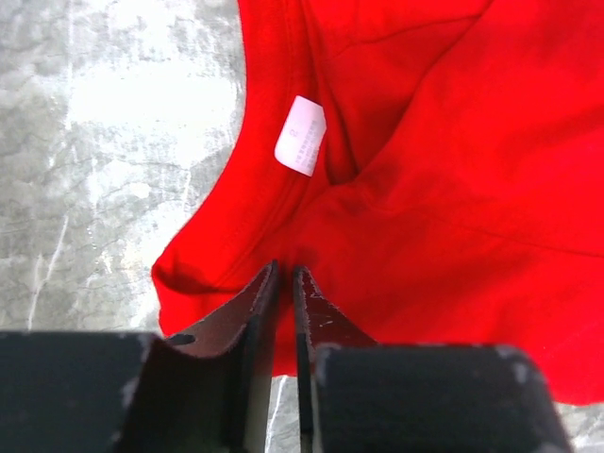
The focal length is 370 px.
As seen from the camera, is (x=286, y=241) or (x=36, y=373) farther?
(x=286, y=241)

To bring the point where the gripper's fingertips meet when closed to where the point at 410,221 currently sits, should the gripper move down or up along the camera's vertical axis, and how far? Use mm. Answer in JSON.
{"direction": "up", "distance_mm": 21}

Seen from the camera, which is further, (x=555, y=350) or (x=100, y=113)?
(x=555, y=350)

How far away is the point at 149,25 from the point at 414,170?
0.112m

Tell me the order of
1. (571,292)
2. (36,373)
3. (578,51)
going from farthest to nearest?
(571,292) > (578,51) > (36,373)

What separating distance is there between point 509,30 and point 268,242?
0.391ft

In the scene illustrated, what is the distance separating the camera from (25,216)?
152mm

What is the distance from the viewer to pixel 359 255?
0.508 feet

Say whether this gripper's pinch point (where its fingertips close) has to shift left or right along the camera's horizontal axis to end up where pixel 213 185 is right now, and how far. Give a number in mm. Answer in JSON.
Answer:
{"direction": "left", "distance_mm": 31}

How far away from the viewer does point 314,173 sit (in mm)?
144

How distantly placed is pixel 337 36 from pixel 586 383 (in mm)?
213

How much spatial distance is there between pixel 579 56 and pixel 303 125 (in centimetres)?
10.5

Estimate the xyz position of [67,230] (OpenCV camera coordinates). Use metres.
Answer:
(-0.099, 0.001, 0.156)

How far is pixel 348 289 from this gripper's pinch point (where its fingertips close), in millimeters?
30

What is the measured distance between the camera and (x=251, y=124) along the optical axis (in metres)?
0.143

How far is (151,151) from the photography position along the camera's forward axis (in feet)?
0.487

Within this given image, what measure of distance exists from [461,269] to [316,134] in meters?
0.086

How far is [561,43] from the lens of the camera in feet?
0.436

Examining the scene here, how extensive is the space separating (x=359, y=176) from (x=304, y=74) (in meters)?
0.043

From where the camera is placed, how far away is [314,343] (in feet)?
0.241

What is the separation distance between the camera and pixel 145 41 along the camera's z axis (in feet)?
0.445

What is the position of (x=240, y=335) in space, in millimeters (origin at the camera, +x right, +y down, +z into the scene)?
(-13, 24, 82)

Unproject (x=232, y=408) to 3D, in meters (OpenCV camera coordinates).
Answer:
(-0.014, 0.037, 0.076)

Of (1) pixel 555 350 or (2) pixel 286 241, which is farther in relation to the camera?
(1) pixel 555 350

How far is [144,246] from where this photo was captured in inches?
6.34

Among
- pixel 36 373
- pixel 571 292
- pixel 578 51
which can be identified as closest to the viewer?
pixel 36 373

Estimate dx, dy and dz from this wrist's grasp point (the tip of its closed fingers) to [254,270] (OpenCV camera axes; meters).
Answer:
(-0.014, 0.000, 0.008)
